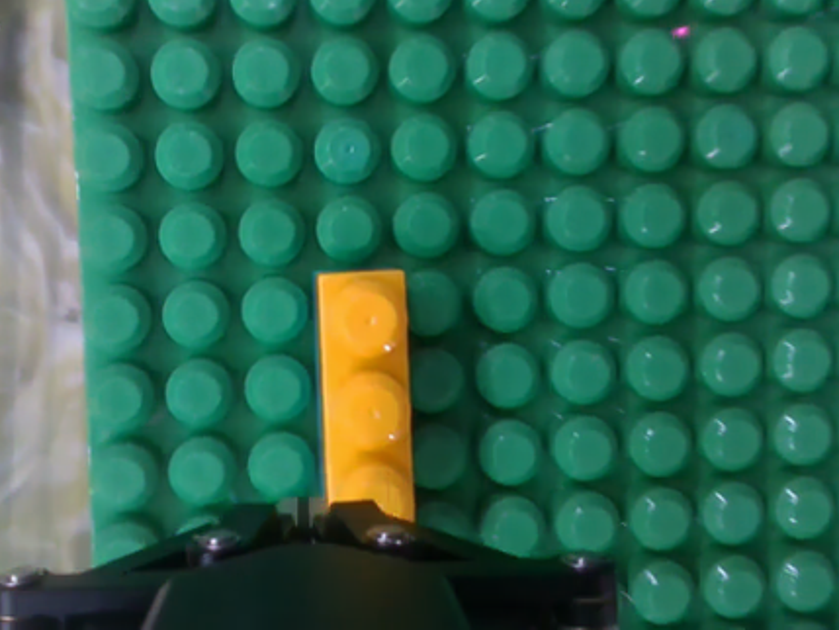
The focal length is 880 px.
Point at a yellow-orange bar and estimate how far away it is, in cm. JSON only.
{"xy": [364, 359], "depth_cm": 30.2}
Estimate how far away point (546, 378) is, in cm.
36.4
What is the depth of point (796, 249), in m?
0.372
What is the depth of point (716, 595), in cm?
36.4
